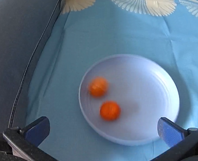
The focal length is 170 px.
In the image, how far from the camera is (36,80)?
350 millimetres

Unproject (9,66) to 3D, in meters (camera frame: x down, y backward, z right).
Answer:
(-0.024, -0.265, -0.161)

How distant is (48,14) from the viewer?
1.399 feet

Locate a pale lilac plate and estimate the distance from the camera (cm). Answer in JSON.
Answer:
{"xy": [154, 85], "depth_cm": 34.0}

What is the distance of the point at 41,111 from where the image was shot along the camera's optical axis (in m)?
0.30

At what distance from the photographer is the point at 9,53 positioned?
26.9 centimetres

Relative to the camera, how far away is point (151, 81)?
346 mm

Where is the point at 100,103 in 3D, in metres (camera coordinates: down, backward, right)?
(0.044, -0.316, 0.003)

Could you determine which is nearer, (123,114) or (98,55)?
(123,114)

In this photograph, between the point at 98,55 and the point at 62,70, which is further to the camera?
the point at 98,55

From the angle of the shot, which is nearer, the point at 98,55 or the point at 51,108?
the point at 51,108

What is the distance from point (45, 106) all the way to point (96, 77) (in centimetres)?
11.8

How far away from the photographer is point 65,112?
0.998 feet

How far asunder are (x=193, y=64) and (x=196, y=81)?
5.6cm

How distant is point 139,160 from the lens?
261mm

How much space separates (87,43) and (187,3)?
0.46 meters

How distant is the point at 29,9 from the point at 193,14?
0.55 meters

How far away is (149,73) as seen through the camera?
1.163 ft
